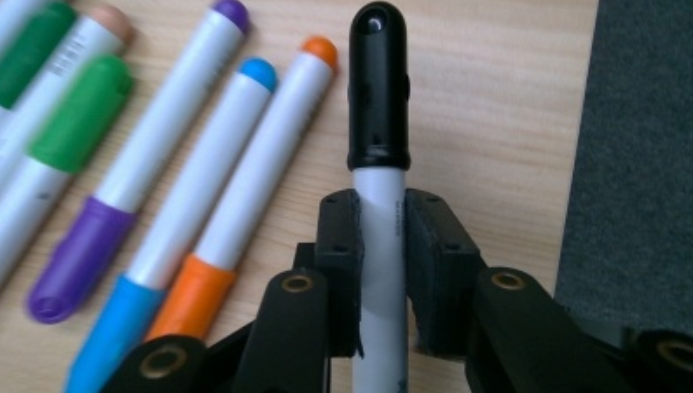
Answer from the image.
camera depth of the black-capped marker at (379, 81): 92 millimeters.
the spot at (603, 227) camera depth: 739 millimeters.
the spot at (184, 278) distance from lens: 127 millimeters.
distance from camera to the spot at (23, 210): 138 millimeters.
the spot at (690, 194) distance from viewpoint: 730 millimeters.
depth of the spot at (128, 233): 144 millimeters.
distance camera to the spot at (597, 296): 722 millimeters.
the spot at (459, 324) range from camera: 77 millimeters.
